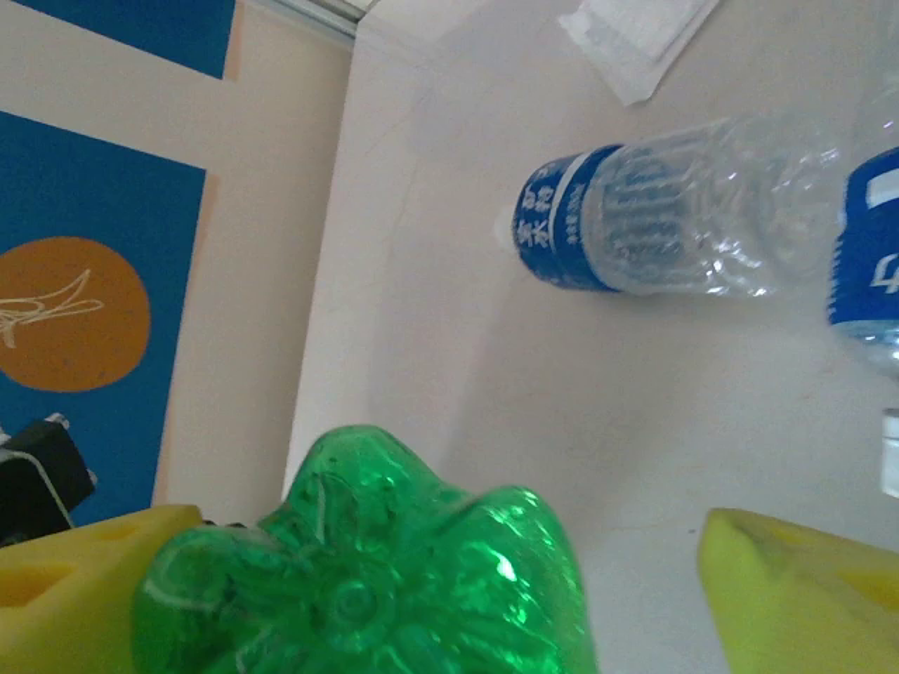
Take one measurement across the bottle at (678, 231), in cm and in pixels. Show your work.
True span ≈ 5.4 cm
Endpoints: (678, 134), (678, 291)
Span in pixels = 291 - 134 = 157 px
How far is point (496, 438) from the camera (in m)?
0.339
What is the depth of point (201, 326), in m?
0.632
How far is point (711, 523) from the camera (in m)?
0.093
